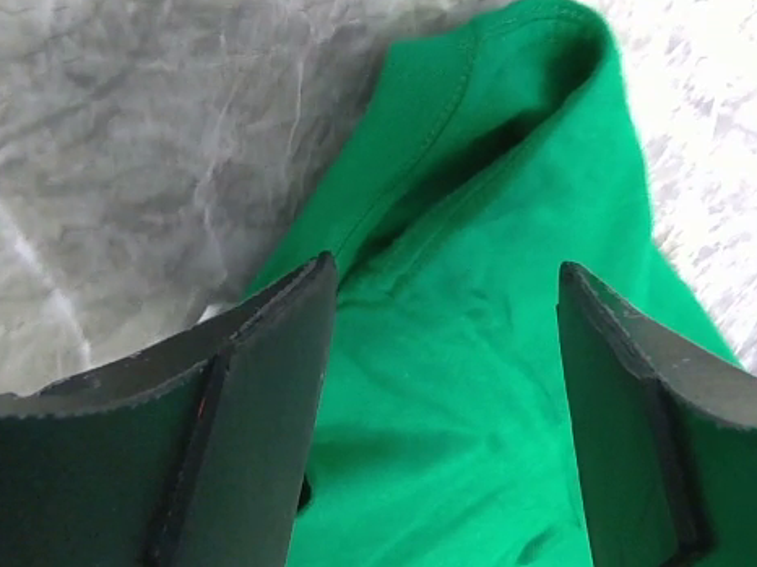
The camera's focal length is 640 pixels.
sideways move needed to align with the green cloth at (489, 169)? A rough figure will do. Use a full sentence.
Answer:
With respect to the gripper tips, the lateral displacement of the green cloth is 1 cm right.
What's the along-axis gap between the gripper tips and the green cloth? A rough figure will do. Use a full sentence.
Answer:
In the gripper's forward direction, the gap from the tips to the green cloth measures 3 cm.
